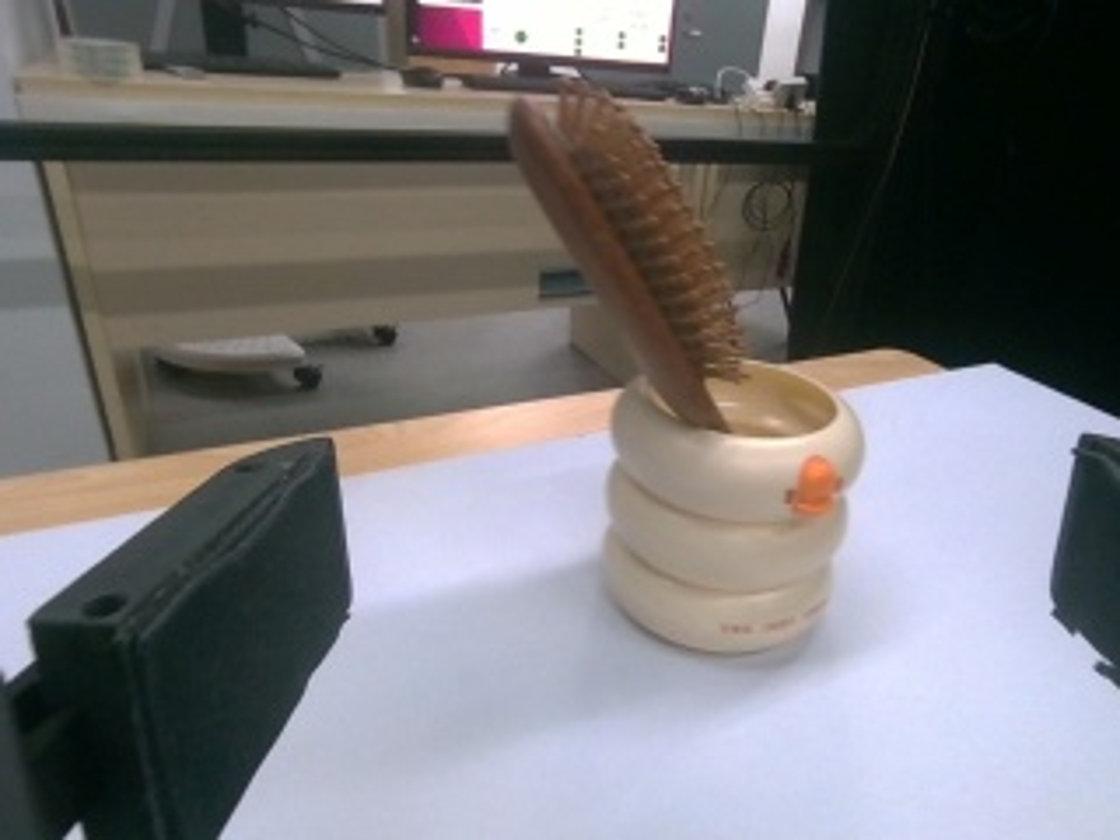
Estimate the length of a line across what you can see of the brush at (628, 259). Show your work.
Actual span ≈ 3.8 cm
Endpoints: (591, 282), (693, 221)
Span in pixels = √((693 − 591)² + (282 − 221)²) = 119 px
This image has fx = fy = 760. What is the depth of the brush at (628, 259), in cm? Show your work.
Distance from the camera = focal length × actual span ÷ span in pixels = 760 × 3.8 ÷ 119 = 24.3 cm
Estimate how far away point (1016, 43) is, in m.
1.340
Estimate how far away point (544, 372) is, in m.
2.087
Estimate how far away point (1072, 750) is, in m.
0.285
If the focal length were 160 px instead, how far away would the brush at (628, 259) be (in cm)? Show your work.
Distance from the camera = focal length × actual span ÷ span in pixels = 160 × 3.8 ÷ 119 = 5.1 cm
